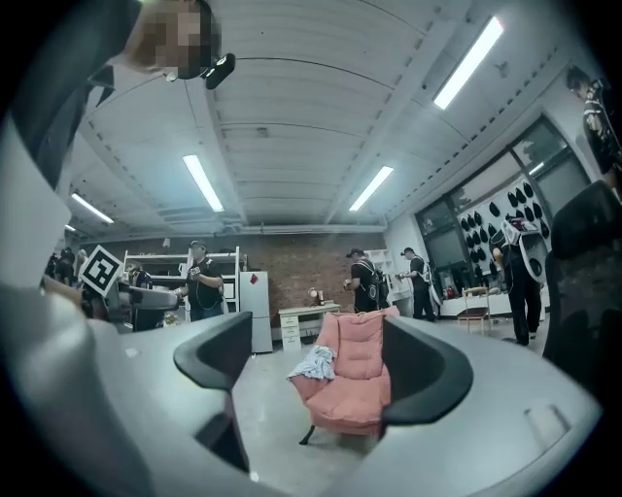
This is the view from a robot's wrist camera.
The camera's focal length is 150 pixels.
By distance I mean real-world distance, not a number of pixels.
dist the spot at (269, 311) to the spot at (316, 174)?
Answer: Straight line: 9.6 feet.
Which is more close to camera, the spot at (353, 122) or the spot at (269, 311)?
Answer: The spot at (353, 122) is nearer the lens.
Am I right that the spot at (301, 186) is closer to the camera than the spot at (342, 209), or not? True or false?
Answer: True
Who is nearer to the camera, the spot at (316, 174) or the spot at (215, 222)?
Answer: The spot at (316, 174) is nearer.
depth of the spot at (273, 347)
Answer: The spot at (273, 347) sits about 8.1 feet away.
